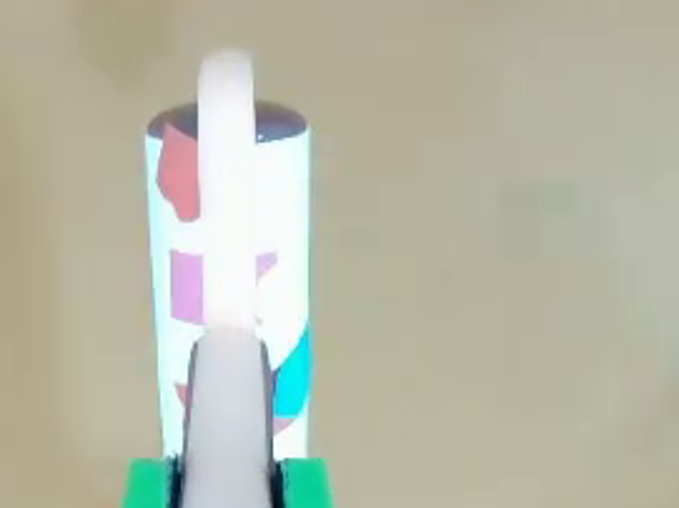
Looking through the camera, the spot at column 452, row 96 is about 44.6 cm away.
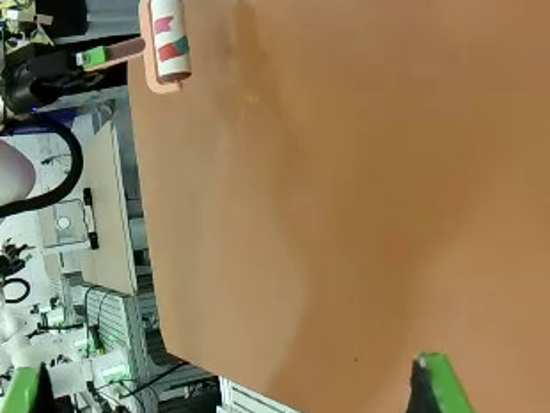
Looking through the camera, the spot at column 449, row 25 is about 45.8 cm away.
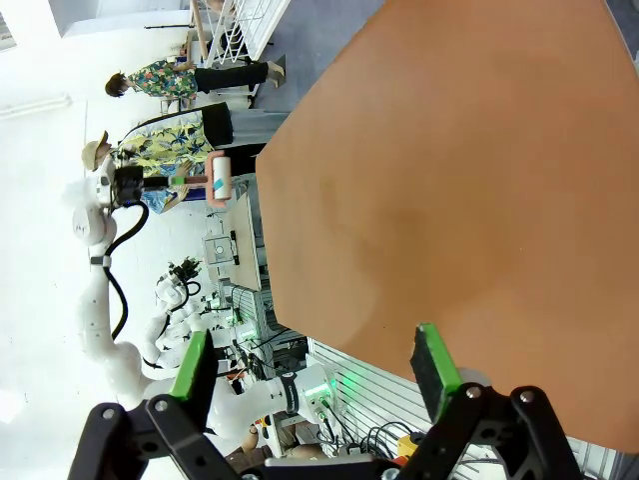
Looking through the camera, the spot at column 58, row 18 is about 243.0 cm away.
